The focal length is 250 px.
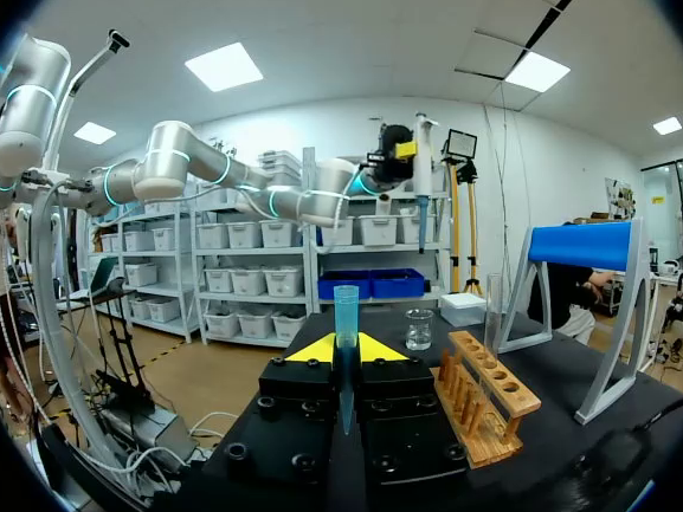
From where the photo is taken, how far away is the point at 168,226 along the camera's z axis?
8.597 feet

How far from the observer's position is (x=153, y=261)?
106.72 inches

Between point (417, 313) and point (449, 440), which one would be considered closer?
point (449, 440)

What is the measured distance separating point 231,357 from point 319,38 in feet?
9.279

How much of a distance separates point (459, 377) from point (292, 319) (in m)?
1.887

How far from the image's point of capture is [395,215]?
6.092 ft

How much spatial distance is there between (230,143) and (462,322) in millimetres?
3000

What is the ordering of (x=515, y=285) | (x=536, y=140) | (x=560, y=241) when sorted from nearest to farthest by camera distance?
(x=560, y=241) → (x=515, y=285) → (x=536, y=140)

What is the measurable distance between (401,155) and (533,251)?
328 millimetres

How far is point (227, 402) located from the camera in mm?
1306

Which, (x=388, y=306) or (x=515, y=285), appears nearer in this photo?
(x=515, y=285)

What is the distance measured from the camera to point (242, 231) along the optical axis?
2.113m

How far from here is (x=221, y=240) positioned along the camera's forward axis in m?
2.125

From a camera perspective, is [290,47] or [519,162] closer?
[290,47]

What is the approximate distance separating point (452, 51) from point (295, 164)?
182.9 cm

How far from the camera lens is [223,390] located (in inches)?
56.54

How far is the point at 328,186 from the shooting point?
0.582m

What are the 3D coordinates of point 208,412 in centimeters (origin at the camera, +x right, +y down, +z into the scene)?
(-82.7, 97.9, 116.8)

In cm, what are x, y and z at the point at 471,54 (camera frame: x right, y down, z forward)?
(115.1, -177.8, 144.5)

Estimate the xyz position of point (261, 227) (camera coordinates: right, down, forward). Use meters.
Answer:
(-0.736, -0.255, 2.193)

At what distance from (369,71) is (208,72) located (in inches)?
61.08

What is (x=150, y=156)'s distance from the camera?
41.5cm

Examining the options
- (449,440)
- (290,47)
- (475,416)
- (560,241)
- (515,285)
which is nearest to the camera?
(449,440)
